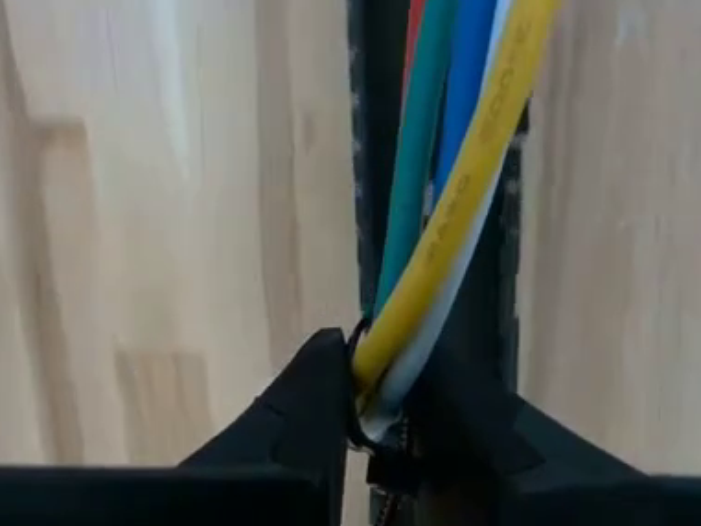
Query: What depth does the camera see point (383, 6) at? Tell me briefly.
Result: It's roughly 0.206 m from the lens.
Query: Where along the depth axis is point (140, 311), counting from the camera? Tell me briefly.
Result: Somewhere near 0.256 m.
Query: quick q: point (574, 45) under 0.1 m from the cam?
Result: no
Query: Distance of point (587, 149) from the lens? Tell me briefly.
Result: About 0.222 m.
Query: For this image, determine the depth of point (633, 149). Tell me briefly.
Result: Depth: 0.221 m.
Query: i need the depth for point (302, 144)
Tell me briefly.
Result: Looks like 0.232 m.
